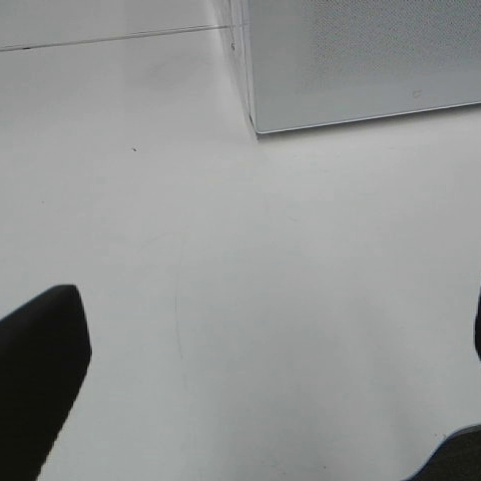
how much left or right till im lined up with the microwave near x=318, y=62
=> Right: 0.039 meters
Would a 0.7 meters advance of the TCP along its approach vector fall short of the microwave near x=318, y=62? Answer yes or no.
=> No
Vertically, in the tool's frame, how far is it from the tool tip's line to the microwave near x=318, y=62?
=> Up: 0.043 meters
